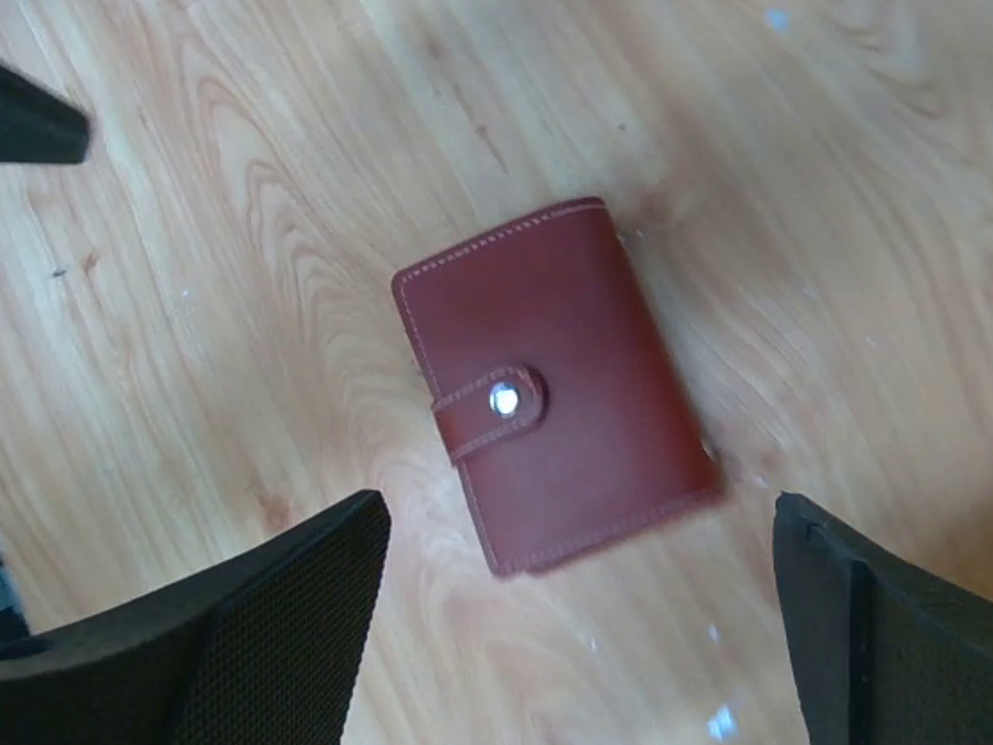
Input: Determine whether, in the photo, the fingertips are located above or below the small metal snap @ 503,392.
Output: below
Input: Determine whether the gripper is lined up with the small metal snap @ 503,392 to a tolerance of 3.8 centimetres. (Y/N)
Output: N
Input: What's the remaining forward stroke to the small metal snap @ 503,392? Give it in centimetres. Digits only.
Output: 7.3
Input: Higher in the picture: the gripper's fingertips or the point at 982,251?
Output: the point at 982,251
